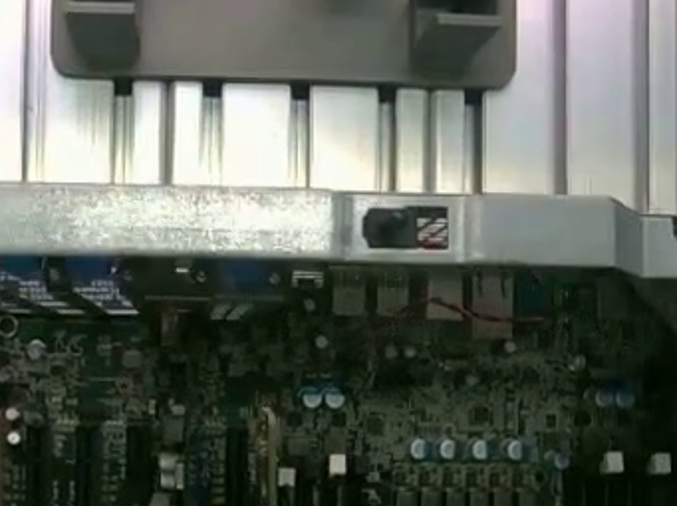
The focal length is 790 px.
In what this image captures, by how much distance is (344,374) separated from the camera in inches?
13.08

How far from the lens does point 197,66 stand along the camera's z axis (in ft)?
1.161

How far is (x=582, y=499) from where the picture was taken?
34.2cm

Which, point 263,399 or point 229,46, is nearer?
point 263,399

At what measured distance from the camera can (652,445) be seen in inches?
13.84

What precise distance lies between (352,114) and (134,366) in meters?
0.150

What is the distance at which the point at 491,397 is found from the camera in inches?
13.50

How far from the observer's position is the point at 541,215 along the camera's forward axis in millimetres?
195

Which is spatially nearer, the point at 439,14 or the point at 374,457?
the point at 374,457

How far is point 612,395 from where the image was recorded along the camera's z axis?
1.141ft

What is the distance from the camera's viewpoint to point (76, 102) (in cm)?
34.7

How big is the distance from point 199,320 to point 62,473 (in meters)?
0.085

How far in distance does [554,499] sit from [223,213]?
0.756ft

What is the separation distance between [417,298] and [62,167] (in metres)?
0.164

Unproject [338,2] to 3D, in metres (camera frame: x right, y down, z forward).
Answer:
(-0.001, -0.111, 0.369)

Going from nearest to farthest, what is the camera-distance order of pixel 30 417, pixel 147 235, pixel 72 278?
pixel 147 235 < pixel 72 278 < pixel 30 417

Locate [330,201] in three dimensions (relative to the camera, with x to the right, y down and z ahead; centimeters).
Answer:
(-0.2, -1.2, 18.6)

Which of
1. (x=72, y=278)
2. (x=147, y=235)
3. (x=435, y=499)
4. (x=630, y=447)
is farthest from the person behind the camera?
(x=630, y=447)

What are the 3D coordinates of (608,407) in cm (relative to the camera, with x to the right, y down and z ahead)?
(11.5, 6.8, 35.2)

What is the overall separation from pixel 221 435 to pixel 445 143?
166 millimetres

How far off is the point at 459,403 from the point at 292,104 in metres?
0.152

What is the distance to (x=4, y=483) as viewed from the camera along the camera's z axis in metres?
0.299

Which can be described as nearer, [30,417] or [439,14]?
[30,417]
